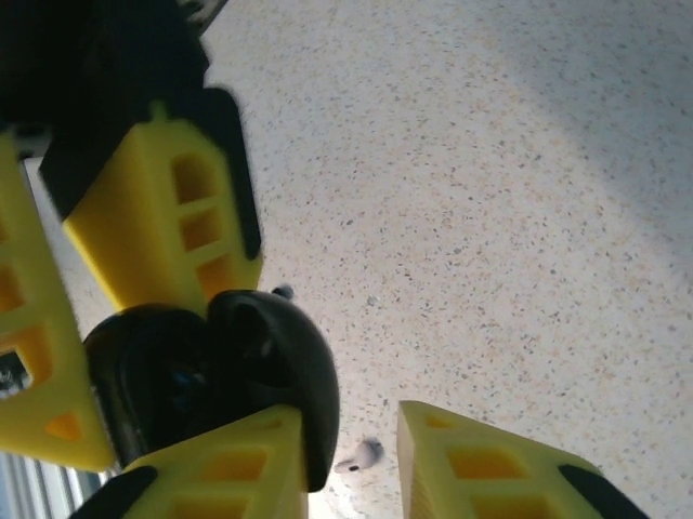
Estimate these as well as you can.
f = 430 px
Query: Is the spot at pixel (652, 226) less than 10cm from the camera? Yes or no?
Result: no
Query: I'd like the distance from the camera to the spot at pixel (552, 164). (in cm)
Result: Approximately 28.6cm.
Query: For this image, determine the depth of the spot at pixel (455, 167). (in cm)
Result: 31.0cm.
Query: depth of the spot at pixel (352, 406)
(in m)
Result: 0.306m.
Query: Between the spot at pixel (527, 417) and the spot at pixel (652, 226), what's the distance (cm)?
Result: Best guess: 14.2cm.
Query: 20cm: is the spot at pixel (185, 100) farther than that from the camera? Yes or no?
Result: no
